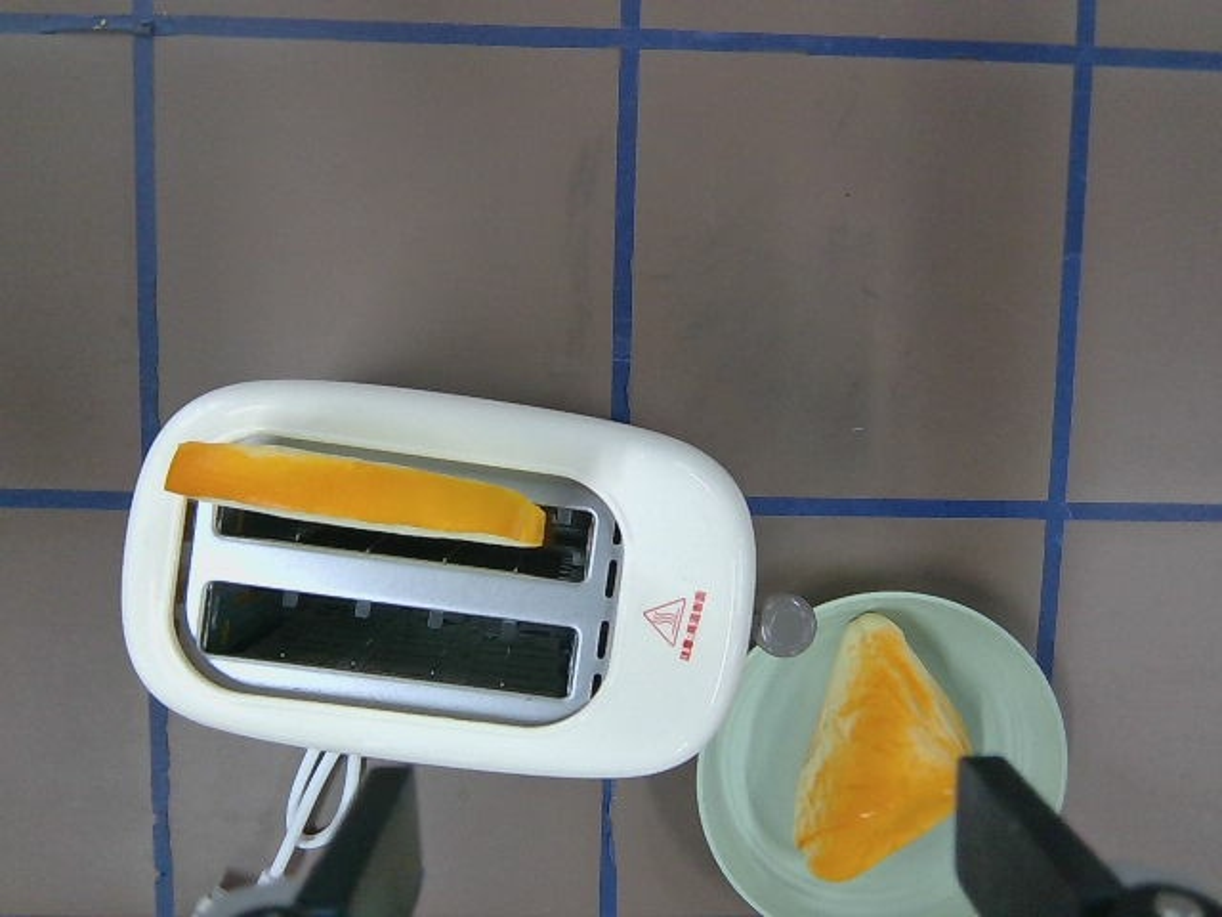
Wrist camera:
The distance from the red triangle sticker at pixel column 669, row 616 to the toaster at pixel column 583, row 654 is 3 centimetres.
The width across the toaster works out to 13 centimetres.
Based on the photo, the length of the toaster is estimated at 22 centimetres.
